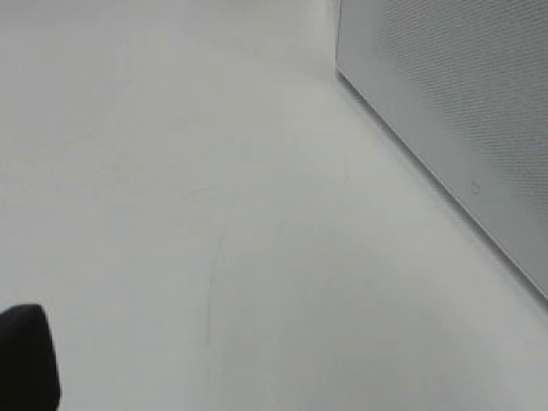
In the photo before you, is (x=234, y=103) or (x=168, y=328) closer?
(x=168, y=328)

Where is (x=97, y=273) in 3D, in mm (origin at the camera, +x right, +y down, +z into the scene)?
(-114, 44, 425)

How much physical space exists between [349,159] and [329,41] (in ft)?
0.481

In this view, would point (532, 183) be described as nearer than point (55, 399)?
No

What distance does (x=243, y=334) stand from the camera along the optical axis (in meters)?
0.396

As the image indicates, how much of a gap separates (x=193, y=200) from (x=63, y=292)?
0.106 m

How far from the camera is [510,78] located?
0.352 metres

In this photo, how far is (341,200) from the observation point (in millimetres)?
462

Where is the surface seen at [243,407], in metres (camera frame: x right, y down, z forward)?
(-0.017, 0.114, 0.367)

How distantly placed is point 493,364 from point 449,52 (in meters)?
0.191

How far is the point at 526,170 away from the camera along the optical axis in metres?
0.367

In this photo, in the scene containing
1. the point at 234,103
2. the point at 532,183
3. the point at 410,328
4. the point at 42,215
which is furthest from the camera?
the point at 234,103

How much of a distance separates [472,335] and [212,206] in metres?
0.196

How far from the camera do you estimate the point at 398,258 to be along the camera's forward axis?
43.0 cm

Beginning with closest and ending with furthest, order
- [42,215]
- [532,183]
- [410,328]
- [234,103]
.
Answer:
[532,183] < [410,328] < [42,215] < [234,103]

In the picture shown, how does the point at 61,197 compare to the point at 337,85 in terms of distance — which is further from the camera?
the point at 337,85

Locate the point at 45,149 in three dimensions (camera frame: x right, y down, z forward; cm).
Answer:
(-17.1, -4.2, 49.6)

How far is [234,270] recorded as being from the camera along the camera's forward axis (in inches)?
16.76

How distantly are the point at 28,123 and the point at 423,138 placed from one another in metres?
0.303

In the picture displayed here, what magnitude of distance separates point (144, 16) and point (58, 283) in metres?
0.289

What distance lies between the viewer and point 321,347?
0.390 m

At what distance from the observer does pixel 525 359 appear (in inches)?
15.08

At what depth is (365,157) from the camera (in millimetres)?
489
